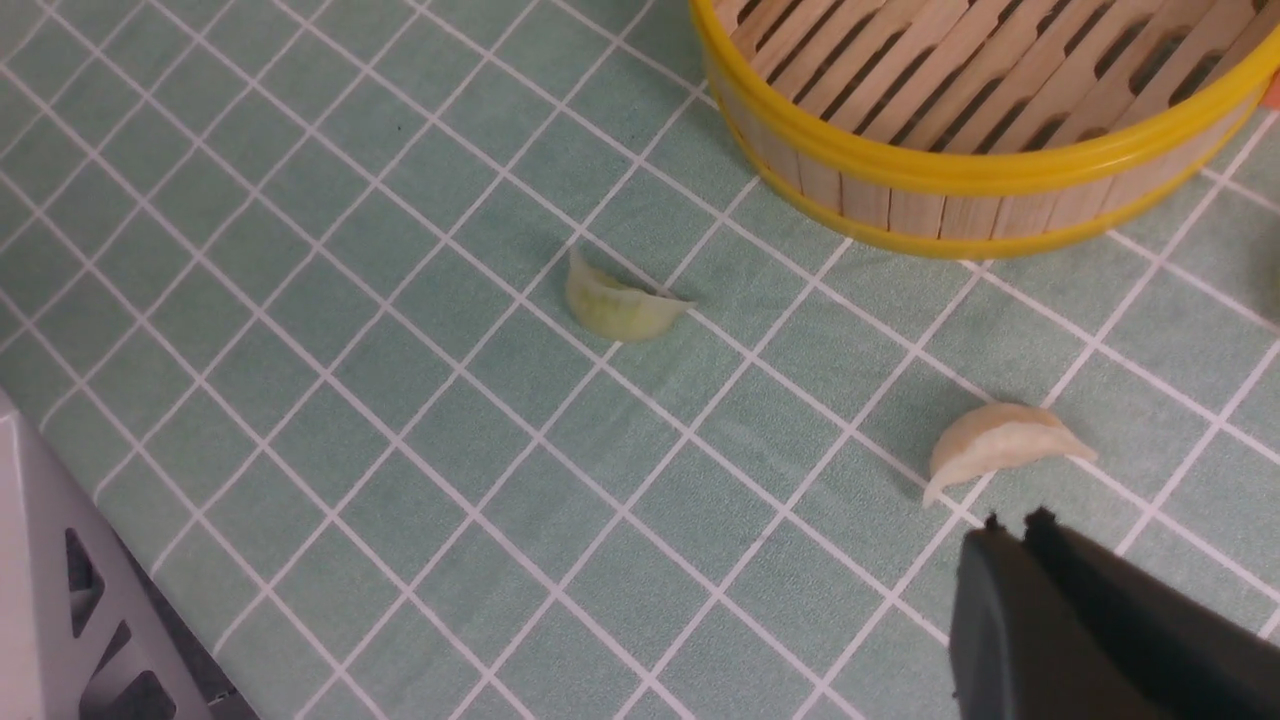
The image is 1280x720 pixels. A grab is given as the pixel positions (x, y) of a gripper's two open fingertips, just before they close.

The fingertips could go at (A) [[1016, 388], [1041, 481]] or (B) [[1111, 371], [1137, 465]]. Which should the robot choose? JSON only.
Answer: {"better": "A", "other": "misses"}

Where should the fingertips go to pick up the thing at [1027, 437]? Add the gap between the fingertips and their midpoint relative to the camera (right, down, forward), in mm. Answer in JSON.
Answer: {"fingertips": [[975, 384], [1016, 497]], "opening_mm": 43, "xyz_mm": [121, 22, 326]}

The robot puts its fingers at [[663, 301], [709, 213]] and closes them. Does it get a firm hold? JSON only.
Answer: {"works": false, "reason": "finger_hits_object"}

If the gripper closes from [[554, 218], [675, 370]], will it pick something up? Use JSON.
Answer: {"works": true}

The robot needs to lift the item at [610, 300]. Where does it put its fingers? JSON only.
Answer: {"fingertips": [[585, 358], [640, 260]]}

